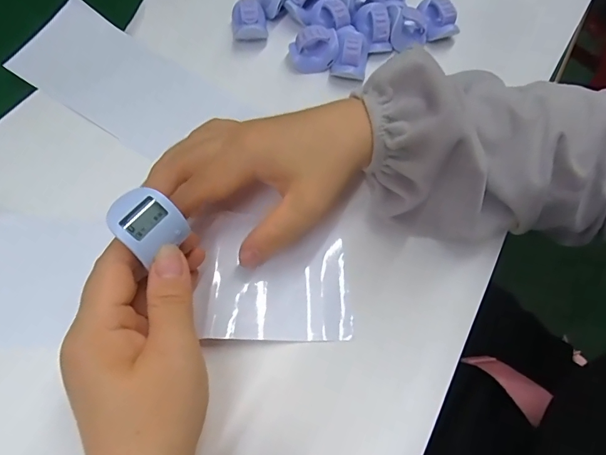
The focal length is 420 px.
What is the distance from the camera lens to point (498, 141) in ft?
0.846

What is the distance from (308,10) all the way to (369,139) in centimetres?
19.6

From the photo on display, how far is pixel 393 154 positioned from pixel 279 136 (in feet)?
0.233

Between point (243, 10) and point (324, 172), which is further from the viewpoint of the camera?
point (243, 10)

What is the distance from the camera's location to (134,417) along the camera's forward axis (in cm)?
17.2

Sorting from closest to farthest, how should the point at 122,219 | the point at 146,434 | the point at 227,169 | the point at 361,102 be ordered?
the point at 146,434 → the point at 122,219 → the point at 227,169 → the point at 361,102

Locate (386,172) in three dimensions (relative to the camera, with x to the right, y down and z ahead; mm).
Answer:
(54, -36, 267)

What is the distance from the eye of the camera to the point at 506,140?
257mm

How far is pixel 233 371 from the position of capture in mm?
248

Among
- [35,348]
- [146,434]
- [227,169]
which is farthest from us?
[35,348]

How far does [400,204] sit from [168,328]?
0.161 meters

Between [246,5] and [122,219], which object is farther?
[246,5]

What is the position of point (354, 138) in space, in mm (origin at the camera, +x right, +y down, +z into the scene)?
(31, -53, 247)

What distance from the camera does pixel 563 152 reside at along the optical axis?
0.259m

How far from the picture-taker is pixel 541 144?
258 mm

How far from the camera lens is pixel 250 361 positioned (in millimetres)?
252

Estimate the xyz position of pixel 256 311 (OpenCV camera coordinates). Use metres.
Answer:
(-0.029, 0.053, 0.262)

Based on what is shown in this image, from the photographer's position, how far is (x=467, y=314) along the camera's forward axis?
0.278 m

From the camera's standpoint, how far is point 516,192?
0.259 m

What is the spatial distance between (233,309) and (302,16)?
27.1 centimetres

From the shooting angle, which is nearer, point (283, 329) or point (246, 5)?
point (283, 329)

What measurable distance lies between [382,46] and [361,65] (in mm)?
40

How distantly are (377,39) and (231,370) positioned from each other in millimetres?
293
